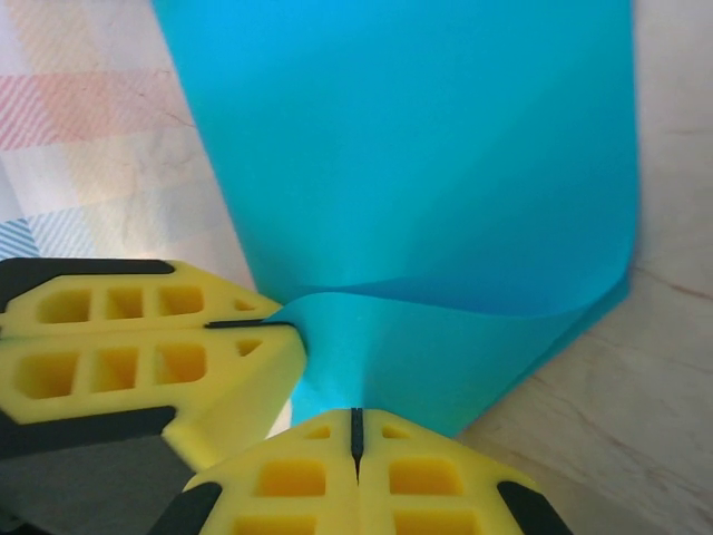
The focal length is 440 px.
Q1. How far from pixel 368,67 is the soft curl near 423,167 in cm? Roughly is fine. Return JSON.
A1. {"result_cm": 2}

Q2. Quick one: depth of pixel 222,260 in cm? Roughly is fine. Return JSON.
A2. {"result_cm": 14}

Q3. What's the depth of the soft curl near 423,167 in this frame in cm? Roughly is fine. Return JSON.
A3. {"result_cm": 7}

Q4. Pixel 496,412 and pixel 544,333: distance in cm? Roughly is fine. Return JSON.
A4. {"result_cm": 2}

